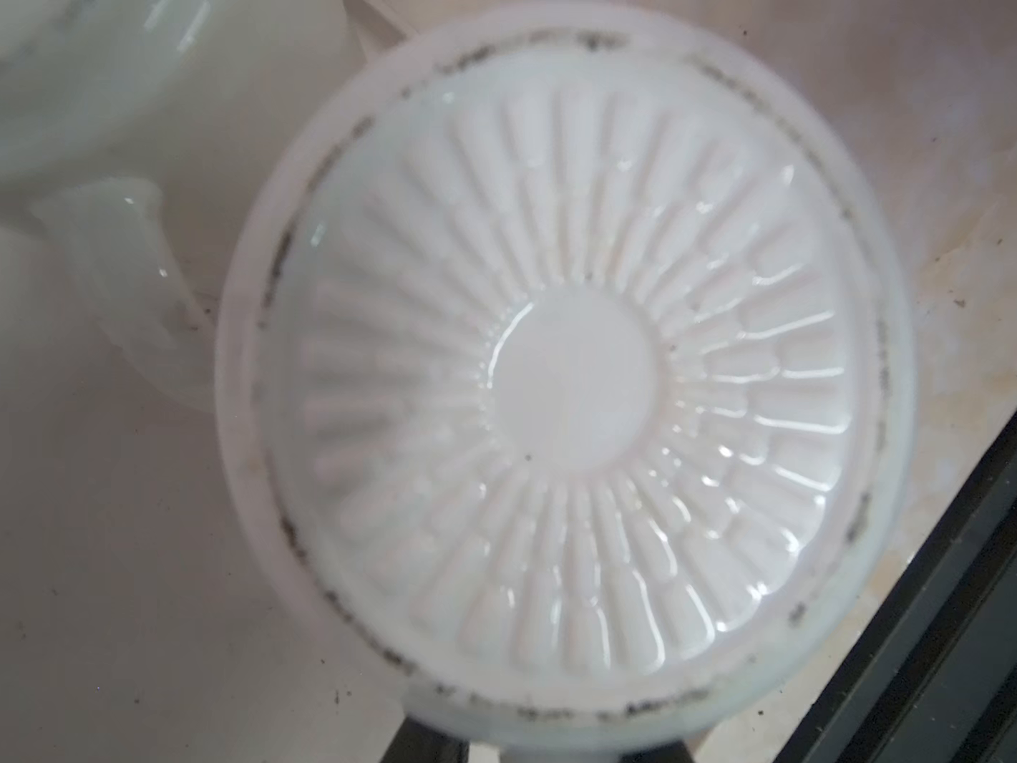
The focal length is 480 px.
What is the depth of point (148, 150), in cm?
7.0
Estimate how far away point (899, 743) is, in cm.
15.0
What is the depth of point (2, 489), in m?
0.137
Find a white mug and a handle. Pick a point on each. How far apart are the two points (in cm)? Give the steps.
White mug: pixel (101, 123), depth ~ 6.4 cm
Handle: pixel (101, 219), depth ~ 7.2 cm
Offset across the image ~ 1.1 cm
Depth offset = 7.2 - 6.4 = 0.8 cm
Distance = sqrt(offset across the image**2 + depth offset**2) = sqrt(1.1**2 + 0.8**2) = 1.4 cm
